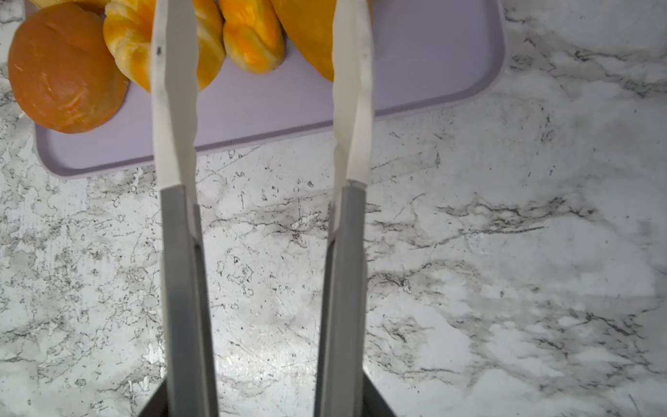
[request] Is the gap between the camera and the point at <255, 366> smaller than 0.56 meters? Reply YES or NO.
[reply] YES.
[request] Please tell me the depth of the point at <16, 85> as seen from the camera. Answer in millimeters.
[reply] About 202 millimeters.
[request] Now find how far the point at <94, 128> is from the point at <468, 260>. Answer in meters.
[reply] About 0.313 meters.
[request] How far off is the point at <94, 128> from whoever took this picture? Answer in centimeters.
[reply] About 24.3 centimeters.
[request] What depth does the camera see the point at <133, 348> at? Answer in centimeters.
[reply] About 25.0 centimeters.
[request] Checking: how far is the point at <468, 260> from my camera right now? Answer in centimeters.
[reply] About 25.8 centimeters.
